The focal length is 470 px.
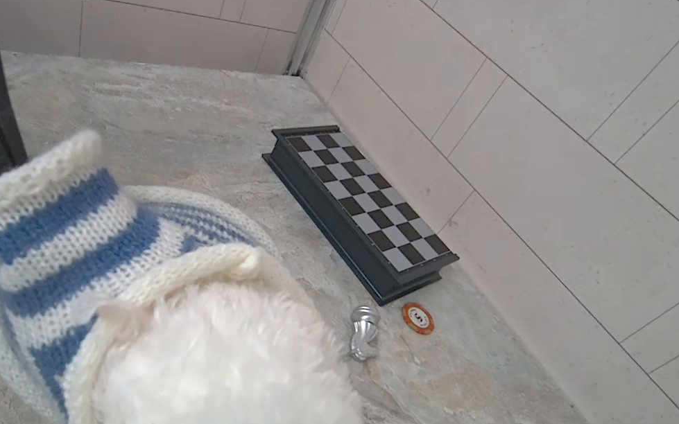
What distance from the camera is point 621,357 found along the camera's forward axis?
562 millimetres

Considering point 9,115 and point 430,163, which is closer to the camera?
point 9,115

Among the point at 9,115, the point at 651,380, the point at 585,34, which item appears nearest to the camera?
the point at 9,115

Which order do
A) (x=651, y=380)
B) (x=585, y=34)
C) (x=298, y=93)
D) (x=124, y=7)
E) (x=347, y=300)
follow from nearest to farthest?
(x=347, y=300), (x=651, y=380), (x=585, y=34), (x=124, y=7), (x=298, y=93)

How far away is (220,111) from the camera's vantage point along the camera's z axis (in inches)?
26.05

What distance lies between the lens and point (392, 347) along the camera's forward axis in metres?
0.49

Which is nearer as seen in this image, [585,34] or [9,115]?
[9,115]

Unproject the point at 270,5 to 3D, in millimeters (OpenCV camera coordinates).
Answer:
(-123, -315, 804)

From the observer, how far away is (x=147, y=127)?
22.04 inches

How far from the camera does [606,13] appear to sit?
568 mm

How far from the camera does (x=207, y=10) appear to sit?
2.447 ft

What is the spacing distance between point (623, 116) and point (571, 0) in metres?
0.13

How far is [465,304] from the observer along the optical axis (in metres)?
0.61

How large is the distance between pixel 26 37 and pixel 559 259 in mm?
739

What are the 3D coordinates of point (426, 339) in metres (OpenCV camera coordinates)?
(0.091, 0.135, 0.528)

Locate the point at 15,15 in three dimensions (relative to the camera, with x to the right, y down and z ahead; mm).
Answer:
(-429, -243, 585)

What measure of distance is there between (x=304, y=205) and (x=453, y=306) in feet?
0.70

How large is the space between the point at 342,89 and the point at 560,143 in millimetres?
366

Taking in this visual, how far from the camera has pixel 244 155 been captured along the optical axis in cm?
61.1

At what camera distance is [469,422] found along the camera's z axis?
0.47m

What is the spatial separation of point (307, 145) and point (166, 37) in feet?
1.01

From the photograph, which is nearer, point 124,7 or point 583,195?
point 583,195

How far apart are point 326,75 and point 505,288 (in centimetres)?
45.4
